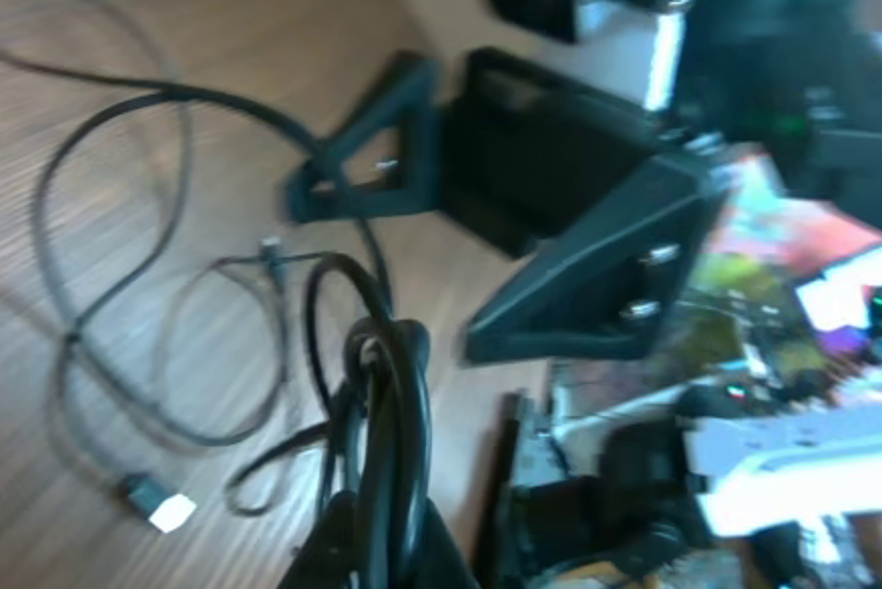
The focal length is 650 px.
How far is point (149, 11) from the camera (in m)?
0.437
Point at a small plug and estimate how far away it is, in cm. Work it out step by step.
Location: (159, 505)
Edges: (126, 478), (183, 521)
Apparent span = √((183 - 126)² + (521 - 478)²) = 71 px
Physical span ≈ 3.5 cm
Depth = focal length × physical span / apparent span = 650 × 3.5 / 71 = 32.0 cm
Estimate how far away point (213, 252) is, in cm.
39.8
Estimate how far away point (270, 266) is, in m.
0.433
